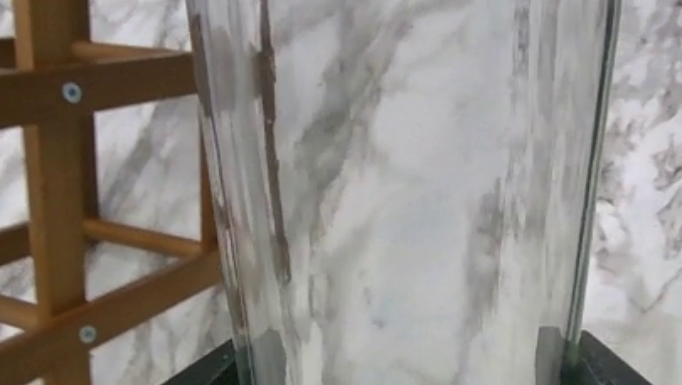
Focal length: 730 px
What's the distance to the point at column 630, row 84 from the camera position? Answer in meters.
Approximately 0.408 m.
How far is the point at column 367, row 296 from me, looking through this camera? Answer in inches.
3.7 in.
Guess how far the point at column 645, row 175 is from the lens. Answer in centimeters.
Looks like 37.1 cm.
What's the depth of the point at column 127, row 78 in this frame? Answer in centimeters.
Roughly 32.8 cm.
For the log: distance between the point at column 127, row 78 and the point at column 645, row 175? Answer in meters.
~0.257 m
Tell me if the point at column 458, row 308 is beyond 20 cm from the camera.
no
